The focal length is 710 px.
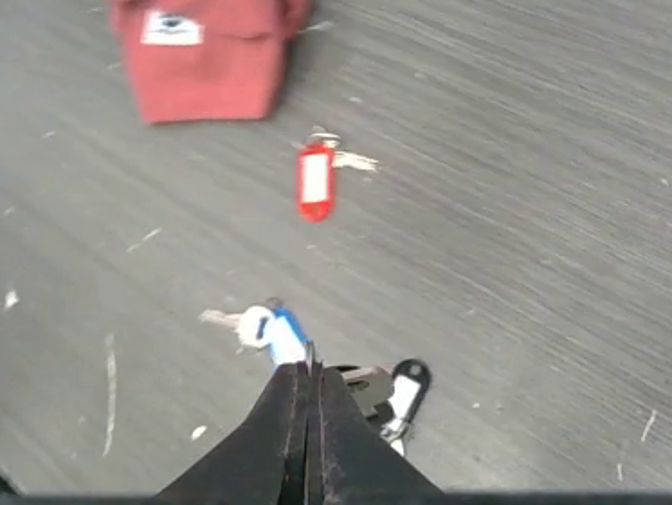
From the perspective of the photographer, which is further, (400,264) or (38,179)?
(38,179)

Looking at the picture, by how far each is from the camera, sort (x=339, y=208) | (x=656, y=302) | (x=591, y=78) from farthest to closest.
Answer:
1. (x=339, y=208)
2. (x=591, y=78)
3. (x=656, y=302)

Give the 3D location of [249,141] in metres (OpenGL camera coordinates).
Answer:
(-0.057, 0.072, -0.468)

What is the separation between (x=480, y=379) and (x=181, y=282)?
20.3 centimetres

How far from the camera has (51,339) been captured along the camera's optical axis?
49.2 centimetres

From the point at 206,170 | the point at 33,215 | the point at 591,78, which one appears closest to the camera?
the point at 591,78

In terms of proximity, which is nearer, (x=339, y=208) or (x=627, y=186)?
(x=627, y=186)

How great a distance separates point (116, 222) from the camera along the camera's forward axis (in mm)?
493

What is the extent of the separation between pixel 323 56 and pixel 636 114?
193 millimetres

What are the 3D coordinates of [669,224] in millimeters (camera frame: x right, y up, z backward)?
(171, 14, -366)

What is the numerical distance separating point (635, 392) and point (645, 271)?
0.203 feet

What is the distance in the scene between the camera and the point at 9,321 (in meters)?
0.509

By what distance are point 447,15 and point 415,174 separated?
10.1 centimetres

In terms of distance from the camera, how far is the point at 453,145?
41.8 cm

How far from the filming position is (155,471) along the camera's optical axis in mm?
439

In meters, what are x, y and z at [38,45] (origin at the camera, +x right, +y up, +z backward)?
(-0.235, 0.163, -0.560)

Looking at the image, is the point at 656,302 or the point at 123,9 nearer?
the point at 656,302

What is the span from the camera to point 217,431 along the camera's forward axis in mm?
430

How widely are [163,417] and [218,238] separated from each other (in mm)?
120

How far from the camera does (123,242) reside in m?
0.488

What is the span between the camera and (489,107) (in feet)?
1.361

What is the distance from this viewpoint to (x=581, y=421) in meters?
0.360

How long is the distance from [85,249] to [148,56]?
141mm
